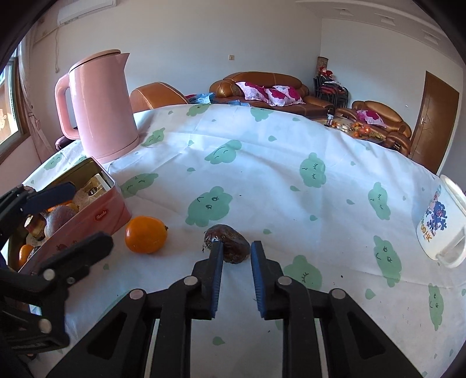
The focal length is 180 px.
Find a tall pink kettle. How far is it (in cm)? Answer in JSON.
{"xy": [107, 118], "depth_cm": 24.9}
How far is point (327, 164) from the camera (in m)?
0.252
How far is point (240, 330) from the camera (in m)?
0.105
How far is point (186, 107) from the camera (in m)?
0.343
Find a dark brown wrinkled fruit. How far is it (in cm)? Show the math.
Pixel: (236, 247)
Opposite edges: (208, 229), (246, 258)
Span in pixels = sqrt((246 - 208)^2 + (258 - 229)^2) = 48 px
True span: about 4.0 cm
Distance from the camera = focal length * true span / span in pixels = 180 * 4.0 / 48 = 15.0 cm
